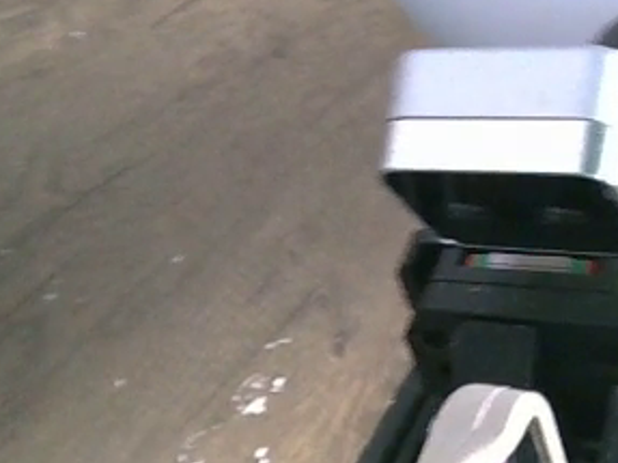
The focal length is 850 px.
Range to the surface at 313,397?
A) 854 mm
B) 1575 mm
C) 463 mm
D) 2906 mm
C)
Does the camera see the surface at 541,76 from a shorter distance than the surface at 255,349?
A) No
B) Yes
B)
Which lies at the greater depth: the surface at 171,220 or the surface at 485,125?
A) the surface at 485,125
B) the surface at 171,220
B)
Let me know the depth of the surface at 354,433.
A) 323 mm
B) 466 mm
B)
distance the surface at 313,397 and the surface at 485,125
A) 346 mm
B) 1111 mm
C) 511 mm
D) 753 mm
A)
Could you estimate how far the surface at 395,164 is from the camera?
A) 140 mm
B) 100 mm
A)
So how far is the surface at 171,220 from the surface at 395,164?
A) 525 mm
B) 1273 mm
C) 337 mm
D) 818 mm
C)
